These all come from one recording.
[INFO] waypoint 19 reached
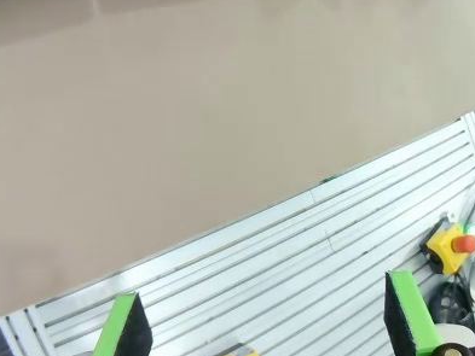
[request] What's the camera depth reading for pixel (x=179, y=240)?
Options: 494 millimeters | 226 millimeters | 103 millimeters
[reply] 494 millimeters
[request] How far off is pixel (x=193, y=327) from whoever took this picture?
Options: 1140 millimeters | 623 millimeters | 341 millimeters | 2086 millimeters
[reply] 623 millimeters
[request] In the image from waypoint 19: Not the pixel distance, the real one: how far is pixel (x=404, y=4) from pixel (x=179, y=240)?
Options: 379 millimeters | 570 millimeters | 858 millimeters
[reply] 570 millimeters
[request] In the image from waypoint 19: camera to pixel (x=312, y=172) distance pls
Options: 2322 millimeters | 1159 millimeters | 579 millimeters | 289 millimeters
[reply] 579 millimeters
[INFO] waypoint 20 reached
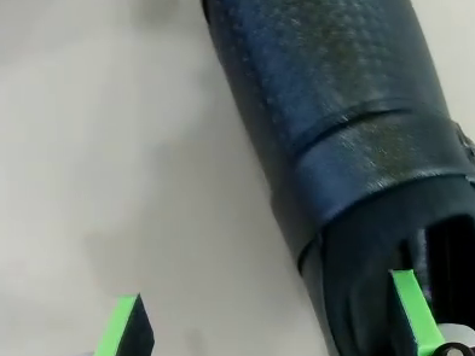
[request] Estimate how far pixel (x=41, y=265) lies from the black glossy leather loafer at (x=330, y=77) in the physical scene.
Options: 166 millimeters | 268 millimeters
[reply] 166 millimeters
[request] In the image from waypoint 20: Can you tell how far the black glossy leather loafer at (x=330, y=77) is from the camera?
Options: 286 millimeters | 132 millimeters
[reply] 132 millimeters
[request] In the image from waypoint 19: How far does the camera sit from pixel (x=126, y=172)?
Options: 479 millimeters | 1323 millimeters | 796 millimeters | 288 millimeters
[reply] 479 millimeters
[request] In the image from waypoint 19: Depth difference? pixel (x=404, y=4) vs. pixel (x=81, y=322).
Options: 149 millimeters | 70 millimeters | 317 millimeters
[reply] 149 millimeters
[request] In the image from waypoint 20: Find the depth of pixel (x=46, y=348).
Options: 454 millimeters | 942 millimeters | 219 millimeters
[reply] 219 millimeters
